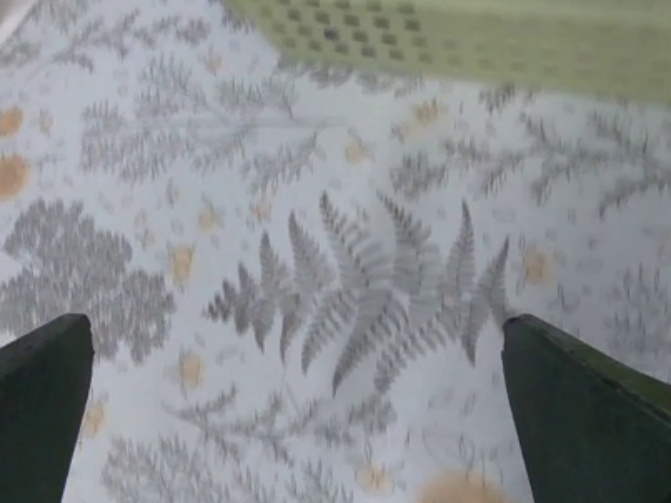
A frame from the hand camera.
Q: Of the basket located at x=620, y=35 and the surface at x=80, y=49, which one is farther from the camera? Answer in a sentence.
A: The surface at x=80, y=49 is more distant.
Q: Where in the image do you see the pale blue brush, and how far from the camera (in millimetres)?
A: This image doesn't seem to have a pale blue brush in it.
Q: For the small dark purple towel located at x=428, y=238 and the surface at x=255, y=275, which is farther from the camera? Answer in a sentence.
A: I can't tell, because I don't see any small dark purple towel.
